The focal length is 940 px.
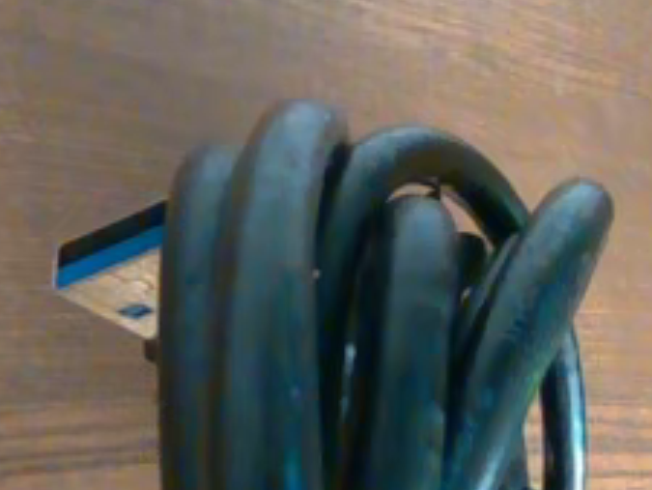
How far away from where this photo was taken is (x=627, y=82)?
17.89 inches

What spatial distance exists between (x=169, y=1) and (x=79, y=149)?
61mm

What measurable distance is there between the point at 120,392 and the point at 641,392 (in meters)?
0.24

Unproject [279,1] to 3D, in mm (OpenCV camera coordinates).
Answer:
(-16, -82, 317)

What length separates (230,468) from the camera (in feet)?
0.23

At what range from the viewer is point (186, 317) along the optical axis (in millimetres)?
80

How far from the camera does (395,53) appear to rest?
0.35 meters

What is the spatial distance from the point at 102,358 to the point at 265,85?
107mm

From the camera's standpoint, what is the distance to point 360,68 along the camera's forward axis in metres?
0.33

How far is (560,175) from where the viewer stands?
39.8cm

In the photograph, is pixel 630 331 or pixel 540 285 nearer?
pixel 540 285

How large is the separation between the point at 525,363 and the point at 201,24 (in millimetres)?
222

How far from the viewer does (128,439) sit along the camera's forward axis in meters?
0.24

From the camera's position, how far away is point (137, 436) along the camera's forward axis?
0.24 m

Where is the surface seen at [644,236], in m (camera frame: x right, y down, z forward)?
(0.145, -0.004, 0.428)

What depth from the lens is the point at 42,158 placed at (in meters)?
0.25

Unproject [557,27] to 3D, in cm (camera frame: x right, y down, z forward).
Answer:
(10.5, -9.8, 42.6)

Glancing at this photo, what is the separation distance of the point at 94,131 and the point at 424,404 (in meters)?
0.20
